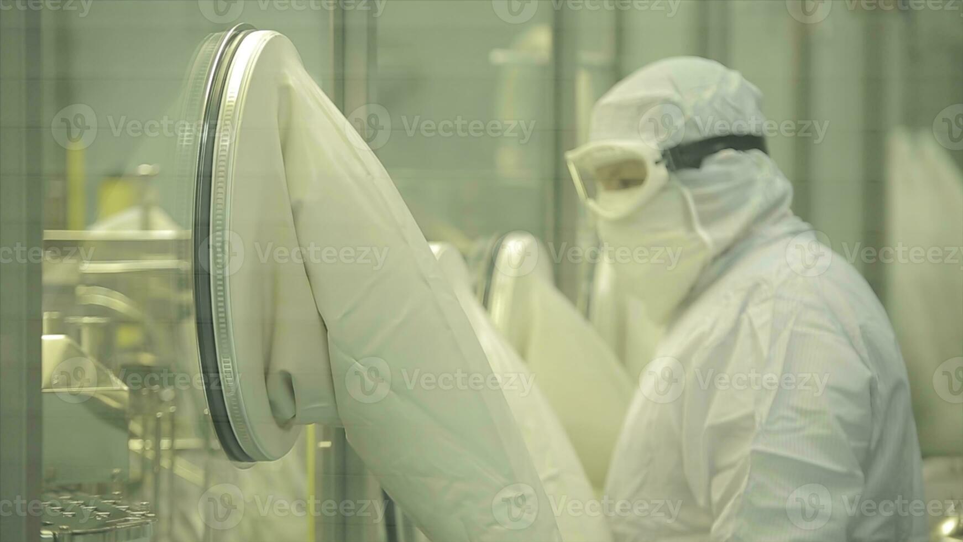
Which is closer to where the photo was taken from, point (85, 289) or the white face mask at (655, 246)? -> point (85, 289)
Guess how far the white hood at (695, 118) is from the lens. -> 1.37 meters
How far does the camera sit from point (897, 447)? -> 1.12 meters
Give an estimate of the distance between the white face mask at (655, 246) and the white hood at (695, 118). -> 0.16 meters
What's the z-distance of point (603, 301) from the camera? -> 1.63 meters
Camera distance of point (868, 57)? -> 1.09 meters
